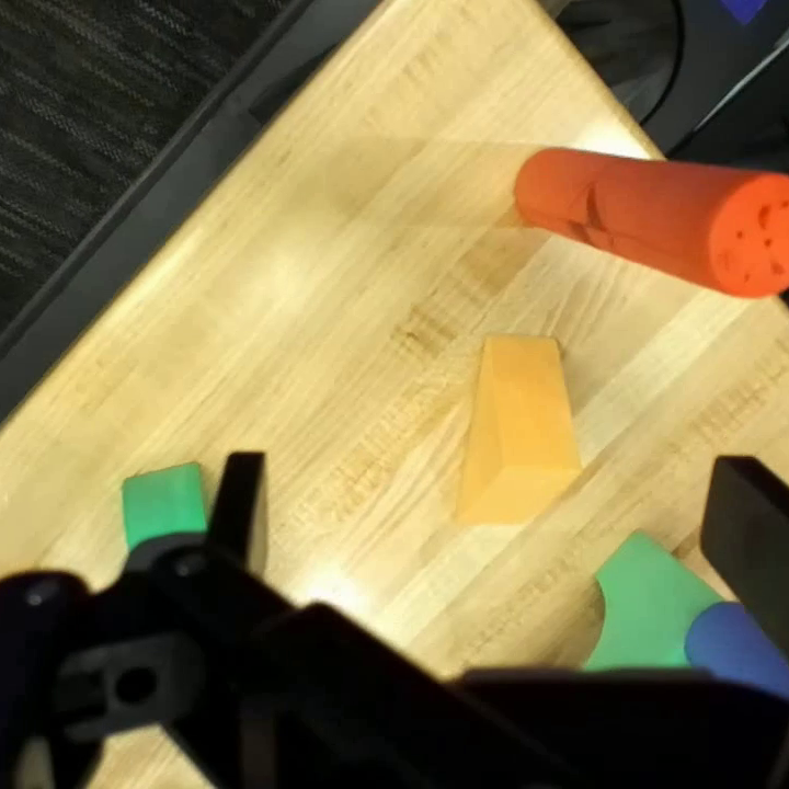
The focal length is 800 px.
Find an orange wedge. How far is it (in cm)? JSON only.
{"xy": [522, 427], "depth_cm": 37.1}
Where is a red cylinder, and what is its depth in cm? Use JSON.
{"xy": [660, 220], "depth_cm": 25.7}
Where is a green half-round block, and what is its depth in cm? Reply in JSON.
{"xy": [164, 504], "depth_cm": 36.8}
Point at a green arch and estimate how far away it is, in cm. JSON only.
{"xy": [648, 603], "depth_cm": 41.1}
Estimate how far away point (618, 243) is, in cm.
28.6
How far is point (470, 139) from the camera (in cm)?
36.8
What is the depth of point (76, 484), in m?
0.383
